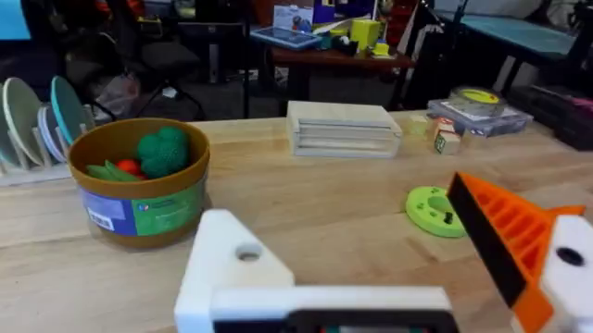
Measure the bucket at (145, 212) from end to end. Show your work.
True span ≈ 15.6 cm
Edge pixels: (138, 118), (138, 247)
Span in the image = 247 − 118 = 129 px
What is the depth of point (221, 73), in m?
3.258
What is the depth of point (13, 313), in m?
0.297
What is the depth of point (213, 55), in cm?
310.9
